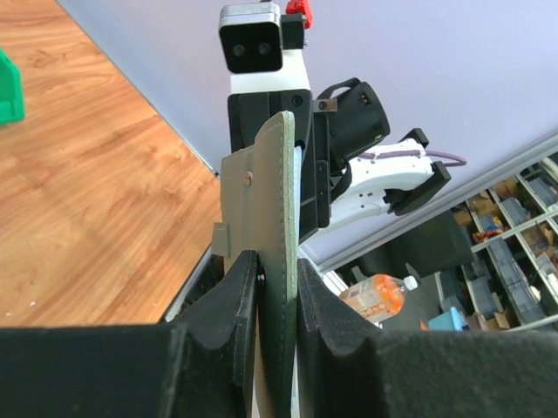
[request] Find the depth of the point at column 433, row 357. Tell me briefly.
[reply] 32 mm, roughly.
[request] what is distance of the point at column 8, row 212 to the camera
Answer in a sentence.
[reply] It's 463 mm away.
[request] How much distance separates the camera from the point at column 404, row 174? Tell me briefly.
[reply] Estimated at 504 mm.
